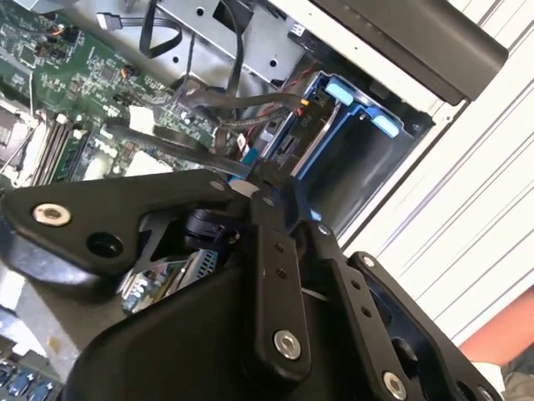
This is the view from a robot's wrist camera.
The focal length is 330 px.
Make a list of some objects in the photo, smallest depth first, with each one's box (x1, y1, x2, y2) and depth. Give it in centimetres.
black flat cable: [139, 0, 183, 59], 23.2 cm
black flat cable: [120, 18, 182, 32], 30.5 cm
green circuit board: [0, 0, 213, 147], 32.4 cm

